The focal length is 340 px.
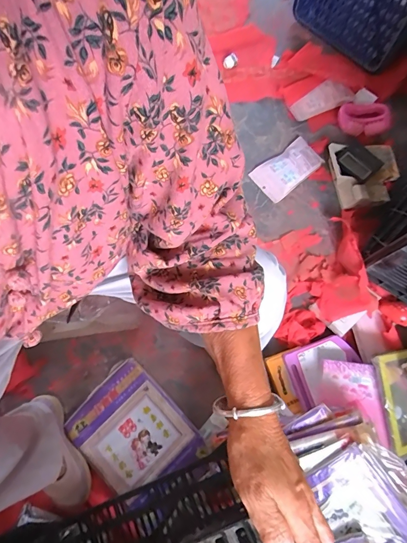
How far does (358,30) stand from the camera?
0.905 metres

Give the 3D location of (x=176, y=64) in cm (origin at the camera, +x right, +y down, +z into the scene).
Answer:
(-1.5, -11.6, 19.1)

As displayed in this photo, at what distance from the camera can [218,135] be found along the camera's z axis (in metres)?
0.263

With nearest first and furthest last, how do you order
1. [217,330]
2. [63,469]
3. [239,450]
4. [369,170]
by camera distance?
[239,450] → [217,330] → [63,469] → [369,170]

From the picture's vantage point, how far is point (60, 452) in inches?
26.40

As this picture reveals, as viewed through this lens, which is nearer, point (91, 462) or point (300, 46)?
point (91, 462)

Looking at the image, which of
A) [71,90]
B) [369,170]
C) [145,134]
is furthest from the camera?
[369,170]

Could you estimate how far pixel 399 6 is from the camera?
0.791 m

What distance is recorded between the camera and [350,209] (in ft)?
2.903

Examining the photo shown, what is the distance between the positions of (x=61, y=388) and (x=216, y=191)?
0.674 metres

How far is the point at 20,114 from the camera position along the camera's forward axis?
0.158m

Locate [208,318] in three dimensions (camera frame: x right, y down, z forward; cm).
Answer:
(0.5, 4.2, 30.5)

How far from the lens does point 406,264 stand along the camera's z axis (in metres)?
0.707

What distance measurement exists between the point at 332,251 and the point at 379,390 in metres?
0.345

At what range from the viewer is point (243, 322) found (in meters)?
0.296

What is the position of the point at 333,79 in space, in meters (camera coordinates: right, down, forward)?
(0.373, -0.549, 0.969)

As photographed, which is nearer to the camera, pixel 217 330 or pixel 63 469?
pixel 217 330

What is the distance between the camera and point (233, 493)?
0.599 metres

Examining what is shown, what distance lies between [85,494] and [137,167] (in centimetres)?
73.2

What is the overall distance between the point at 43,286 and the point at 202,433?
0.595m

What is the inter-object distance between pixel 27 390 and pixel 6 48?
0.782 meters

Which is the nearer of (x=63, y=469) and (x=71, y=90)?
(x=71, y=90)

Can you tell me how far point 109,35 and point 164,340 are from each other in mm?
683
